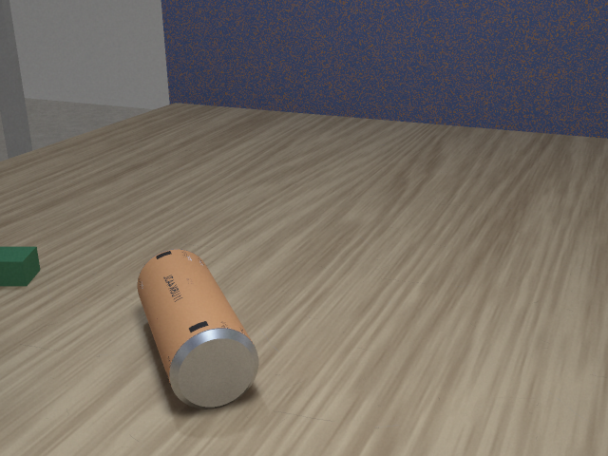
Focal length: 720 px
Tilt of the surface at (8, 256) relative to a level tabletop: 0 deg
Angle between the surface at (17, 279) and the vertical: 0 deg
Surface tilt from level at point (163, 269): 23 deg
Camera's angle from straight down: 69 deg
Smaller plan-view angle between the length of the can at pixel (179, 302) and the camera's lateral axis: 70 deg
